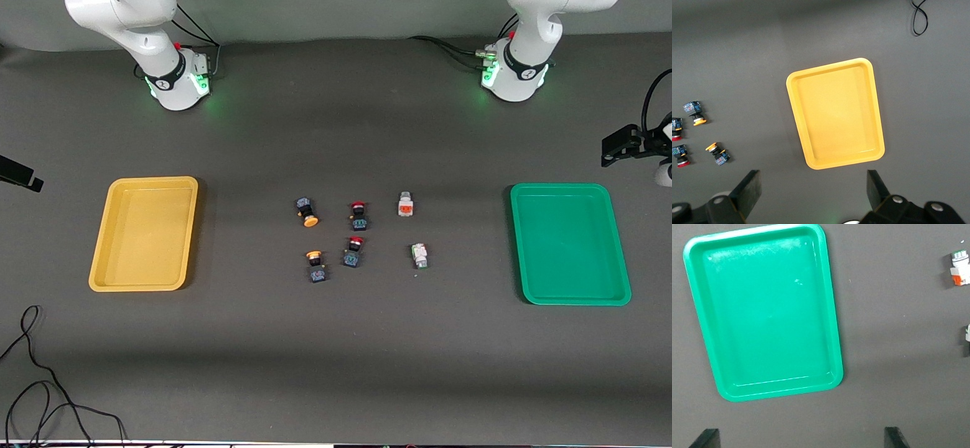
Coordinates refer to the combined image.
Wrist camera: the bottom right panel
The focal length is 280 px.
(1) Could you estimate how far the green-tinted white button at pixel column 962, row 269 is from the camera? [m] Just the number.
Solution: 0.517
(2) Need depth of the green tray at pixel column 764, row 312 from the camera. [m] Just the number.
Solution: 0.566
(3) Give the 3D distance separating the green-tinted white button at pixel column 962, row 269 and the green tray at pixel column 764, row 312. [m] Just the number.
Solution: 0.386
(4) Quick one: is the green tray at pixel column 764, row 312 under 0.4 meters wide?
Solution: yes
